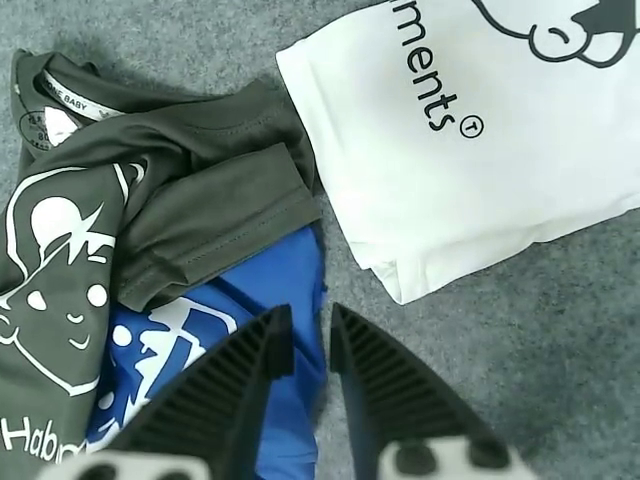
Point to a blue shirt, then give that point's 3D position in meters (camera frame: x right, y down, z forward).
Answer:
(271, 290), at (-0.025, 0.026, 0.241)

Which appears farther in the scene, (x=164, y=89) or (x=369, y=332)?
(x=164, y=89)

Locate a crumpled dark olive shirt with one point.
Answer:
[201, 200]

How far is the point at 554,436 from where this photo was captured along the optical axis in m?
0.256

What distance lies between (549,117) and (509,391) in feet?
0.500

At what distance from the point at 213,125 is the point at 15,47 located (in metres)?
0.141

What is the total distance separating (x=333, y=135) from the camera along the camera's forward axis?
0.800ft

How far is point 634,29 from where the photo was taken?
229 mm

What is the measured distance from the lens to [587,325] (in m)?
0.248

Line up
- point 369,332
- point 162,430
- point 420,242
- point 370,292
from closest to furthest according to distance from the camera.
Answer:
point 162,430 → point 369,332 → point 420,242 → point 370,292

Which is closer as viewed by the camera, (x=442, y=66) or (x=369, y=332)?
(x=369, y=332)

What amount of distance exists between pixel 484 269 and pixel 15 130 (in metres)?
0.293

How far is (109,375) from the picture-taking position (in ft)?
0.784

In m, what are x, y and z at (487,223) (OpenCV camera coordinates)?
(0.088, -0.009, 0.236)

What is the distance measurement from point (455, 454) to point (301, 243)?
170mm

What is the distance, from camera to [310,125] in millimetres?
243

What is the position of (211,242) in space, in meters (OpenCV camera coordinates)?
(-0.056, 0.001, 0.236)

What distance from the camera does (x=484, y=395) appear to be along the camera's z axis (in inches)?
10.18

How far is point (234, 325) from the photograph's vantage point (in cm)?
22.8
